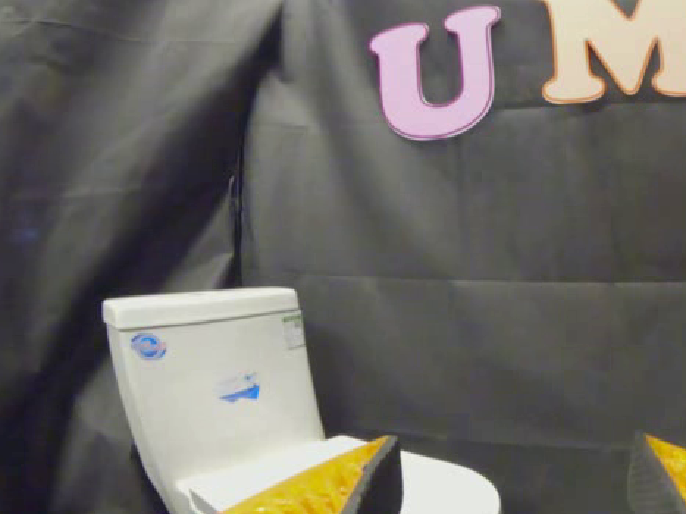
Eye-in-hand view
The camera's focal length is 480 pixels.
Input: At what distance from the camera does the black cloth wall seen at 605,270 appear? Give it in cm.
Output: 73.5 cm
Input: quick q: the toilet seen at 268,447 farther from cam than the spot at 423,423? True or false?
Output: false
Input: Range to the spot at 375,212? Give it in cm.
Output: 98.6 cm
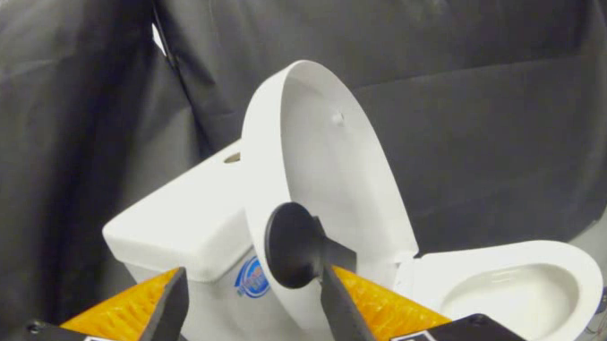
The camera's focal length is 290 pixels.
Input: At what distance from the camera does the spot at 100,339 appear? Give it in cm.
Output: 5.9 cm
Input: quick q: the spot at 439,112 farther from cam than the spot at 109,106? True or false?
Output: true
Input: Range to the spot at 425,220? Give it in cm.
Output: 72.0 cm
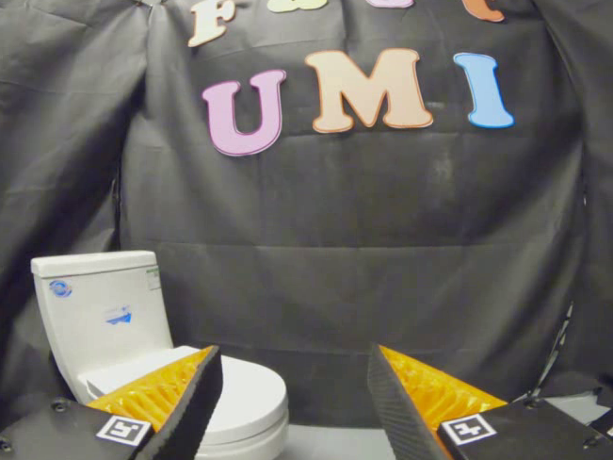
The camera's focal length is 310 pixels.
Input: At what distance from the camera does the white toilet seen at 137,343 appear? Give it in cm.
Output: 66.9 cm
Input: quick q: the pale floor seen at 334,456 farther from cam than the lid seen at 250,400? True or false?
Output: true
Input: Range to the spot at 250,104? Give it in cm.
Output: 87.6 cm
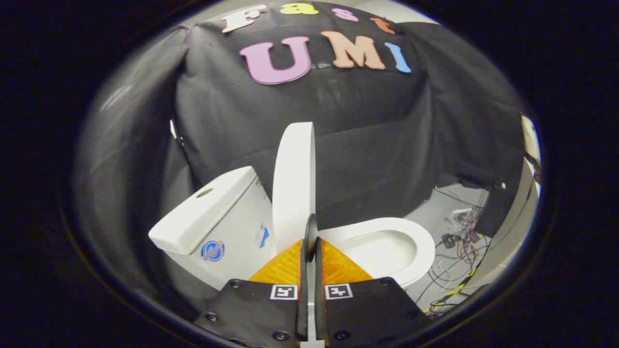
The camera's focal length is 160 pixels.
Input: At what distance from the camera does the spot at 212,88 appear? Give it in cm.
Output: 43.9 cm
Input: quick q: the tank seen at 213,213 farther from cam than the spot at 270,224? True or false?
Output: false
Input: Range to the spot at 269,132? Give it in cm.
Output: 59.9 cm
